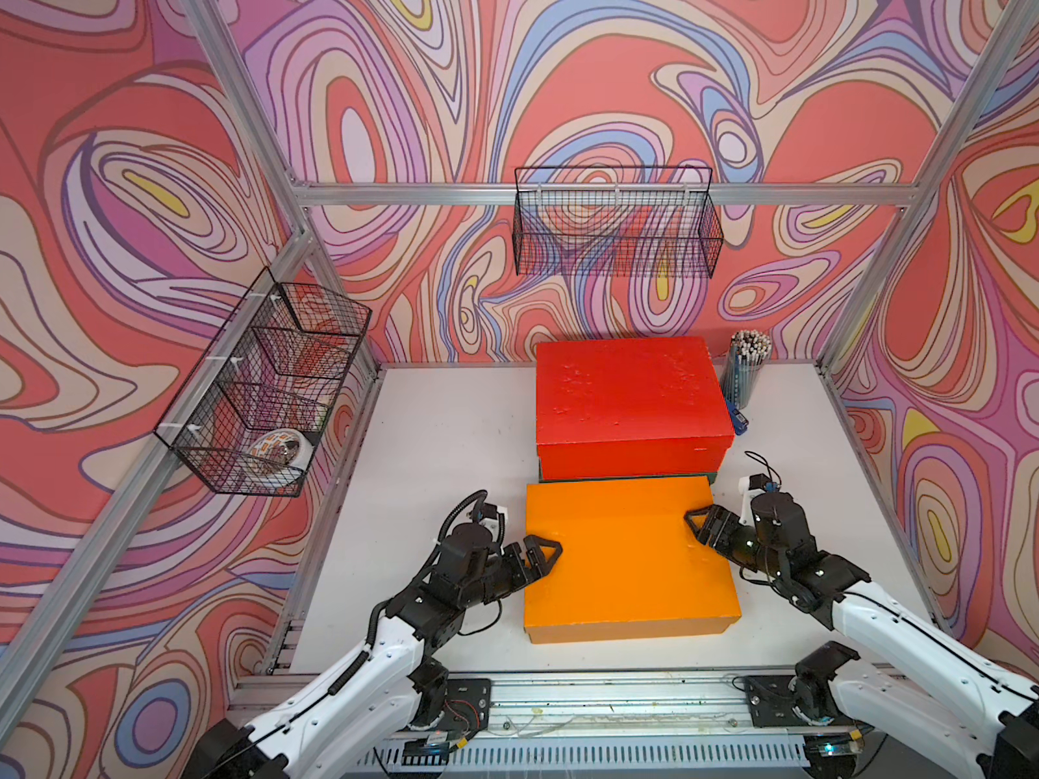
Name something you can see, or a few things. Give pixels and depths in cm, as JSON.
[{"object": "clear cup of pencils", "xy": [749, 352], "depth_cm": 100.1}, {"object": "patterned bowl in basket", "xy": [278, 457], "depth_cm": 70.9}]
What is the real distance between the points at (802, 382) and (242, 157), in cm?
126.2
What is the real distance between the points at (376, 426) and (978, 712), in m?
1.10
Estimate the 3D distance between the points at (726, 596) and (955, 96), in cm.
91.4
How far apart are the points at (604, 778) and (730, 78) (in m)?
1.13
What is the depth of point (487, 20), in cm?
73.6
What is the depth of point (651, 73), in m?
0.79
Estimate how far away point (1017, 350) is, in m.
0.72
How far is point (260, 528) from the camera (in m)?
0.84
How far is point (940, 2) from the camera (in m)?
0.71
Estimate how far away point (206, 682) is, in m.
0.70
